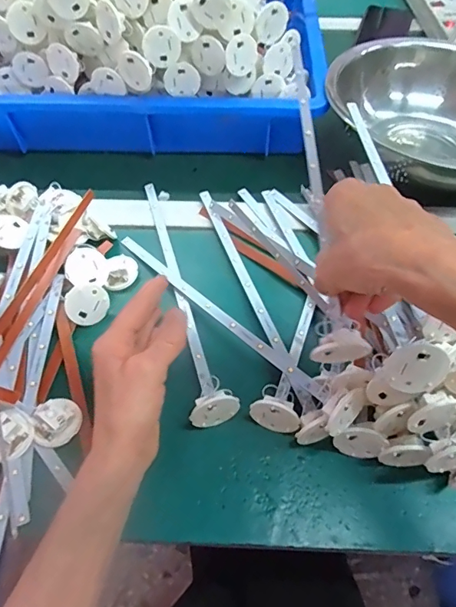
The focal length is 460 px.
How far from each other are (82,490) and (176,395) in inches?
4.24

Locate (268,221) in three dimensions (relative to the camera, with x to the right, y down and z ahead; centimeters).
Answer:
(4.3, -8.7, 49.2)

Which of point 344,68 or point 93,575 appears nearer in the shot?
point 93,575

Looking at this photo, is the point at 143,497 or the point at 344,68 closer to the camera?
the point at 143,497

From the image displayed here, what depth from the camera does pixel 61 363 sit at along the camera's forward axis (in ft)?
1.298

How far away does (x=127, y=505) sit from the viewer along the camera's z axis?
0.999 ft

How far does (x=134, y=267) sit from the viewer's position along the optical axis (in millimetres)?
452

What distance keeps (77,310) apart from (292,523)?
0.823 feet

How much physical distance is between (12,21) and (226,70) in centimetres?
23.0

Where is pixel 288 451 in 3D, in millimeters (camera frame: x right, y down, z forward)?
(47, 115, 356)

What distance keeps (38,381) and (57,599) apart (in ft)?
0.543

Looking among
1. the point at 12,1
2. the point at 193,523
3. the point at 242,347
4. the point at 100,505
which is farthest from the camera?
the point at 12,1

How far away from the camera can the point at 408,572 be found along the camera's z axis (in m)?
0.950

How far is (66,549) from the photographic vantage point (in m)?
0.276

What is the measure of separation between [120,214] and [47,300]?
13.5cm

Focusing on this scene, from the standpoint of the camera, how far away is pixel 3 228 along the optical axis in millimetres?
445

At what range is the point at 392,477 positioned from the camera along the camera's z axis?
340 millimetres

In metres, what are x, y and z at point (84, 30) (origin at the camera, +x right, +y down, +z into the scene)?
(-0.150, -0.286, 0.483)

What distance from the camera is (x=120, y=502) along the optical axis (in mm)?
296

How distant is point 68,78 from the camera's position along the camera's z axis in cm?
50.6

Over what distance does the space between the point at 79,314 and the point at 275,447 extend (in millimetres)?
208

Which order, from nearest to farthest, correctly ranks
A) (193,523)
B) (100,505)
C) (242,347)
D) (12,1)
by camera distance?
(100,505) → (193,523) → (242,347) → (12,1)

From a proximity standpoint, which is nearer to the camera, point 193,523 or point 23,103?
point 193,523
